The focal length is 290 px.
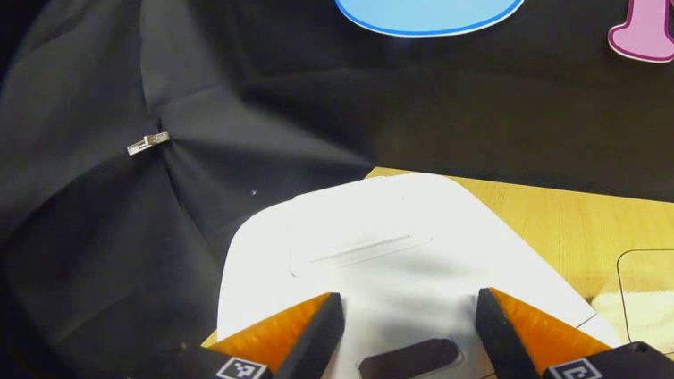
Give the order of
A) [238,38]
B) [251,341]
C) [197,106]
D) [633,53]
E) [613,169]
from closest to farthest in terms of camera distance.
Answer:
[251,341]
[633,53]
[613,169]
[238,38]
[197,106]

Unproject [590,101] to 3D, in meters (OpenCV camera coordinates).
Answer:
(0.357, -0.151, 0.276)

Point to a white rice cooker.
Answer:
(378,256)

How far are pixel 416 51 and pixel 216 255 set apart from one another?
2.312ft

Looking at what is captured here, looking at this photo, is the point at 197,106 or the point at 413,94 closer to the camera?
the point at 413,94

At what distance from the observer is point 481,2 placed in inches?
10.25

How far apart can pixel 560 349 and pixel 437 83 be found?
1.399 ft

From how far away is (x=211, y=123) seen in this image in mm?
628

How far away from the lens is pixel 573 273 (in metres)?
0.303

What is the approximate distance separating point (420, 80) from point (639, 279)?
19.12 inches

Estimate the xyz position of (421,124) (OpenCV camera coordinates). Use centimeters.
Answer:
(14.6, -13.2, 48.0)

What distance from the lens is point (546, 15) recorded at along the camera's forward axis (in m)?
0.227

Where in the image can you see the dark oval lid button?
(408, 361)

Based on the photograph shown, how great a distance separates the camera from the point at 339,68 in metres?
0.458

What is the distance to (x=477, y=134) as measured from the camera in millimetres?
437

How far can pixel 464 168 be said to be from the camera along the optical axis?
0.515 m

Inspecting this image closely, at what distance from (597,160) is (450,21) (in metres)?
0.367

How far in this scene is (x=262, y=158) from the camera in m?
0.687

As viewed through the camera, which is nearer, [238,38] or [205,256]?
[238,38]
